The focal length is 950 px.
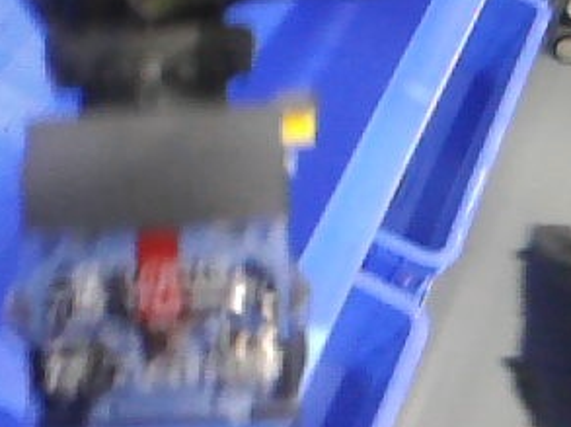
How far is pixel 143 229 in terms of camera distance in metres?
0.126

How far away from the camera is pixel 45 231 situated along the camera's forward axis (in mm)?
126

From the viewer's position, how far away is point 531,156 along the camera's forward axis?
137.6 cm

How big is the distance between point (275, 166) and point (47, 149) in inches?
1.20

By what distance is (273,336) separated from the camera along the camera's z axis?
0.135m

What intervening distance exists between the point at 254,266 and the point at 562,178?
1.288 m

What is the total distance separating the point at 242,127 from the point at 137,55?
1.7 cm

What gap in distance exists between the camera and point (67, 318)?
0.133m

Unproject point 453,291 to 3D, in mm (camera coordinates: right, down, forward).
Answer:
(205, 93, 1232)

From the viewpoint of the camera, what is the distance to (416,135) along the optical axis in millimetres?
309

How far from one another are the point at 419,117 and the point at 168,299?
0.647 feet

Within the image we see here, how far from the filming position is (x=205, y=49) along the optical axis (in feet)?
0.421

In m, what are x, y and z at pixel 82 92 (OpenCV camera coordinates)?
(-0.028, -0.016, 0.129)

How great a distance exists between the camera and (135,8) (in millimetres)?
125

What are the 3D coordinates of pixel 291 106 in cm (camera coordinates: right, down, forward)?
(0.1, -1.5, 13.7)

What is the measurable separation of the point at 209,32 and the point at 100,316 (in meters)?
0.042

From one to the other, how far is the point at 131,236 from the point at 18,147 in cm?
35.4

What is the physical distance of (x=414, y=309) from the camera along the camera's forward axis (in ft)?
2.771

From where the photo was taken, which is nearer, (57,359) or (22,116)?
(57,359)
